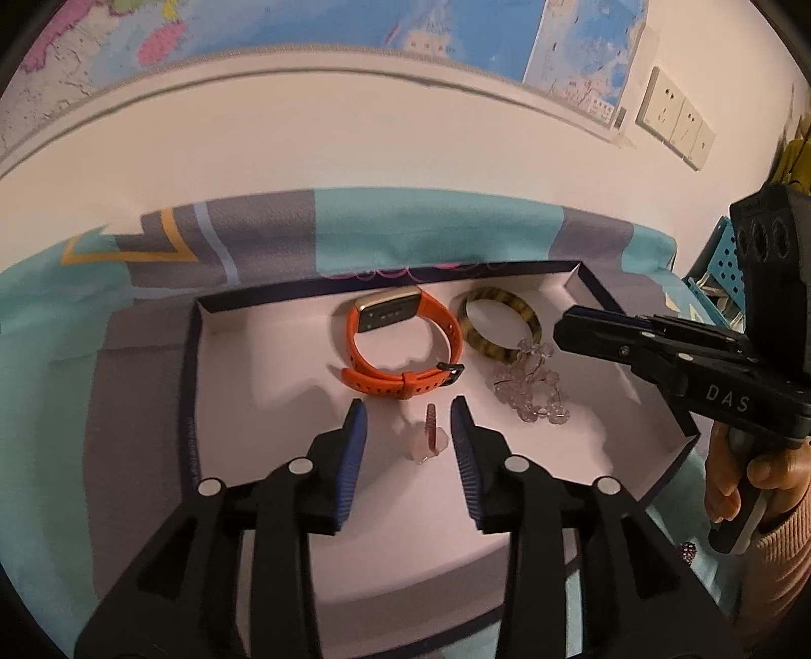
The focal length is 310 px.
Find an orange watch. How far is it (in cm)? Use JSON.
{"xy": [386, 307], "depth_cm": 17.9}
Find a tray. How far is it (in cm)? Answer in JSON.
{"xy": [409, 577], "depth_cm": 10.4}
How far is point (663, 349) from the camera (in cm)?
9.4
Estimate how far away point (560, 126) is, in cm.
22.8
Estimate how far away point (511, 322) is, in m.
0.217
